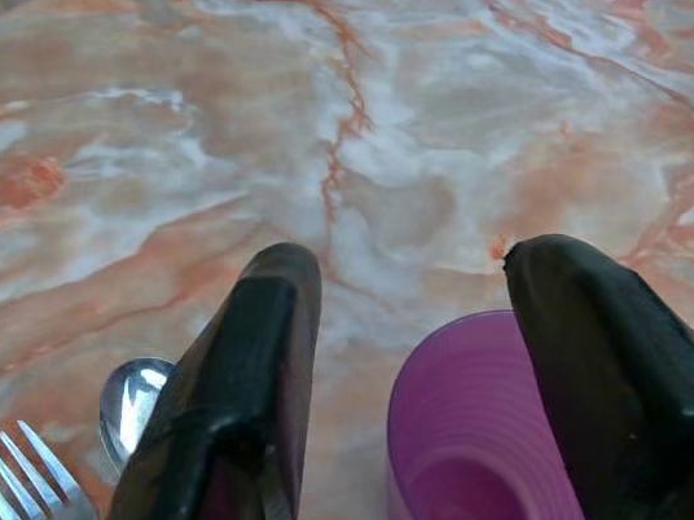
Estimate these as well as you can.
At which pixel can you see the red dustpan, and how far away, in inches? not in frame
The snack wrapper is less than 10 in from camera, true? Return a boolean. no snack wrapper in this image
